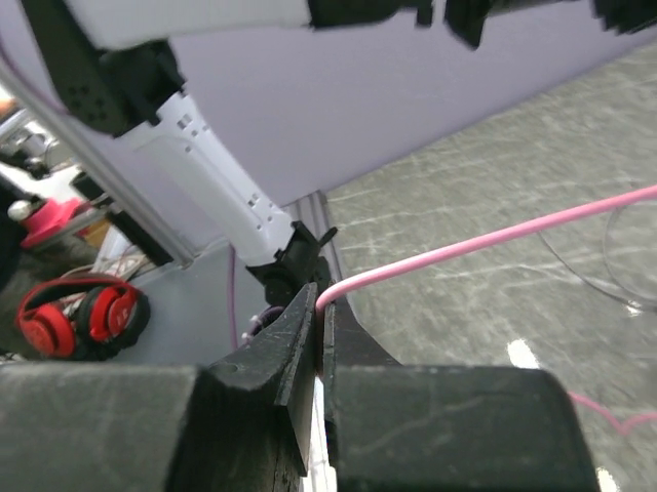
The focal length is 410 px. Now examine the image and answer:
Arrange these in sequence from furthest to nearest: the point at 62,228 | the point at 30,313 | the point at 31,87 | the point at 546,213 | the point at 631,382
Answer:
the point at 62,228, the point at 30,313, the point at 31,87, the point at 546,213, the point at 631,382

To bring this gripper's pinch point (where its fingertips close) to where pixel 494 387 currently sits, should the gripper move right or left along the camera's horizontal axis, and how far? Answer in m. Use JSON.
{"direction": "right", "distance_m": 0.018}

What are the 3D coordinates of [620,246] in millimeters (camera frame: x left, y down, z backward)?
(-331, 3, -465)

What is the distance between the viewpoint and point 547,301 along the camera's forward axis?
1.493 feet

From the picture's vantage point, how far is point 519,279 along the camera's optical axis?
48.9 centimetres

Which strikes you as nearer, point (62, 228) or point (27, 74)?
point (27, 74)

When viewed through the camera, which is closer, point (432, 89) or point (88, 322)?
point (88, 322)

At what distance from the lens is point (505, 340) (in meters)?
0.444

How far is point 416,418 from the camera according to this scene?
0.031 metres

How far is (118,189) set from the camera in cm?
70.3

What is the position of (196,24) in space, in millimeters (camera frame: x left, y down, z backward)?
(95, -150, -273)

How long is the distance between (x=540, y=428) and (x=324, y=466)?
4.9 centimetres

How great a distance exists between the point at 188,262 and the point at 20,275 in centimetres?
67.3

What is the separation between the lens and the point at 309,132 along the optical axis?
28.63 inches

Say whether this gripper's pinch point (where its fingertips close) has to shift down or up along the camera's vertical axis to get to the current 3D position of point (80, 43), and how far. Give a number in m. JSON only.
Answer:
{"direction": "up", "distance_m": 0.168}

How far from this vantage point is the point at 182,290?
0.765 metres

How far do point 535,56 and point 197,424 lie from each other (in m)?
0.838

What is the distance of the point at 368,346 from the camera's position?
0.088 metres

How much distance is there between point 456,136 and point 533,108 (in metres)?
0.139

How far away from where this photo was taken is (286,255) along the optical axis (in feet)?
1.535

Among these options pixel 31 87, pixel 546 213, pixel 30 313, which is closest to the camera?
pixel 546 213

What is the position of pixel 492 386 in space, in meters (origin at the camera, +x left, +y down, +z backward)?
(-0.013, 0.012, -0.033)

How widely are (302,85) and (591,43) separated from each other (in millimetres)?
519

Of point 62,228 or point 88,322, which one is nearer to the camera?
point 88,322

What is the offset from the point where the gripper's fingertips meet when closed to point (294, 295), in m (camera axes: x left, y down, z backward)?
(0.046, 0.045, -0.344)

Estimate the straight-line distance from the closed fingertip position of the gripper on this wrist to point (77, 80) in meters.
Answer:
0.306

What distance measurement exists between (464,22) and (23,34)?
62.1 centimetres
